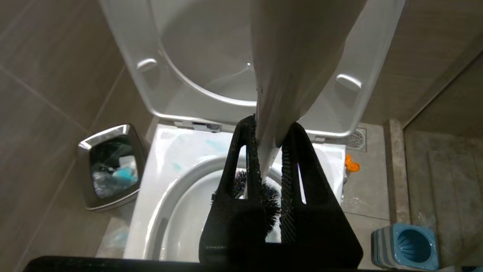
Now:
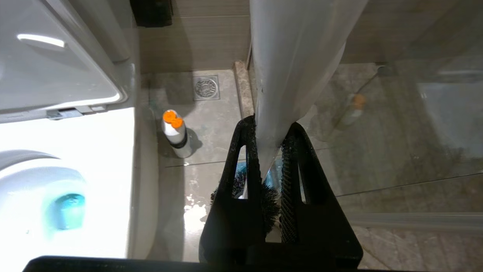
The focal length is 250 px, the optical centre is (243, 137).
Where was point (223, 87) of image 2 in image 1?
[371, 141]
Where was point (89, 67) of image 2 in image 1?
[356, 106]
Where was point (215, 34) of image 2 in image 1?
[387, 92]
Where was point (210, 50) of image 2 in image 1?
[372, 105]
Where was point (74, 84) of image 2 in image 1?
[327, 117]
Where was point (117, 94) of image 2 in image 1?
[348, 131]
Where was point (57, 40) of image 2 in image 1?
[359, 82]
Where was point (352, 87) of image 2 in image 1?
out of view
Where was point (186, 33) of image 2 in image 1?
hidden
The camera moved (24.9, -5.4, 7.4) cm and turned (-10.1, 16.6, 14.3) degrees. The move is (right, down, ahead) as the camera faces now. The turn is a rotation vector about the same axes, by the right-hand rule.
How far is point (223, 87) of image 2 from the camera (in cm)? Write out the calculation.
In image 1: (371, 141)
Lens distortion: small
Without the rotation = (371, 141) rotated by (10.1, -16.6, -14.3) degrees = (284, 77)
Shift in x = 284 - 223 = 61 px
Pixels from centre = 284 - 243 = 41 px
Depth = (focal length × move right - pixels from centre × move ahead) / shift = (250 × 24.9 - 41 × 7.4) / 61 = (6225 - 303.4) / 61 = 5921.6 / 61 = 97.1 cm
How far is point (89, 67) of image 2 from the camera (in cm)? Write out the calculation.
In image 1: (356, 106)
Lens distortion: small
Without the rotation = (356, 106) rotated by (10.1, -16.6, -14.3) degrees = (265, 47)
Shift in x = 265 - 89 = 176 px
Pixels from centre = 265 - 243 = 22 px
Depth = (focal length × move right - pixels from centre × move ahead) / shift = (250 × 24.9 - 22 × 7.4) / 176 = (6225 - 162.8) / 176 = 6062.2 / 176 = 34.4 cm
